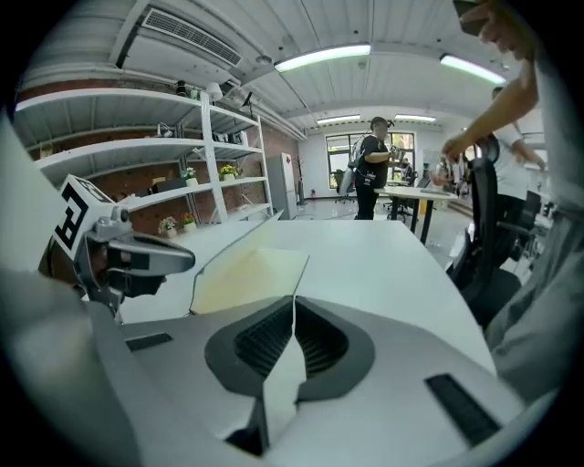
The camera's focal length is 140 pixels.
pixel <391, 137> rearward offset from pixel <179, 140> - 2.89 m
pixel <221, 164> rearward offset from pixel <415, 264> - 1.72 m
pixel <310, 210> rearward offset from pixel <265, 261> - 3.74 m
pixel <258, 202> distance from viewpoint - 2.96 m
